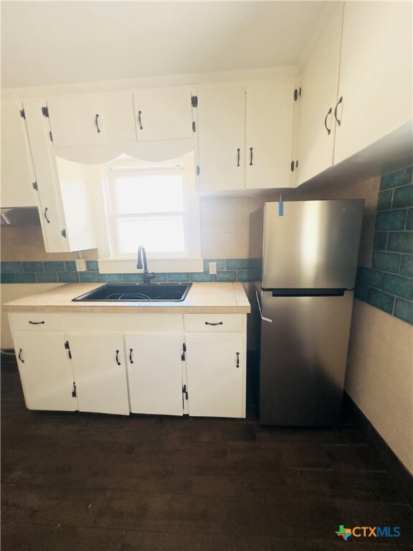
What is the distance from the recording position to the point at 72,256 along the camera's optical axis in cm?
212

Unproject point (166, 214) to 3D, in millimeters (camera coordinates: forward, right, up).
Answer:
(2031, -386, 595)

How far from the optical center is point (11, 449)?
1444 mm

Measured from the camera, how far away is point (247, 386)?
2.02 m

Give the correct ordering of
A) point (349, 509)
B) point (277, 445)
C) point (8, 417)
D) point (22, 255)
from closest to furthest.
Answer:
1. point (349, 509)
2. point (277, 445)
3. point (8, 417)
4. point (22, 255)

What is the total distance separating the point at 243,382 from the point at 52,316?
1481 millimetres

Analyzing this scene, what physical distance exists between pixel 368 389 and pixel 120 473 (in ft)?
5.62

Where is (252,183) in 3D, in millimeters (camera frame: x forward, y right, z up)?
(1513, 329, 666)

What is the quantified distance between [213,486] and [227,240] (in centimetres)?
173

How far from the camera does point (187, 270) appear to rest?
80.3 inches

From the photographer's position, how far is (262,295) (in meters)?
1.38

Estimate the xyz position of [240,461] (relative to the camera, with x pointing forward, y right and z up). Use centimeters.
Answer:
(132, 22, -118)

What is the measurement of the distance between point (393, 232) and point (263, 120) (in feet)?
3.62

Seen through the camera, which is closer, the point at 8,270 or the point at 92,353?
the point at 92,353

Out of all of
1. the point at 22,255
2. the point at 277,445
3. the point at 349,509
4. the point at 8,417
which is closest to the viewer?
the point at 349,509

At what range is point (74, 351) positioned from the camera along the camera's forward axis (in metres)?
1.59

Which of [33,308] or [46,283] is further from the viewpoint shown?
[46,283]

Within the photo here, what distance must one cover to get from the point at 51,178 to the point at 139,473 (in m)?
2.15

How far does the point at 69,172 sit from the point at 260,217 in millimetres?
1606

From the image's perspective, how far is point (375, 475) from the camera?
124cm

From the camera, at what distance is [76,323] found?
61.2 inches

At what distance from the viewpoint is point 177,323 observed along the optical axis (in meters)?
1.47

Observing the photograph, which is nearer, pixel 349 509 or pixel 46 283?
pixel 349 509
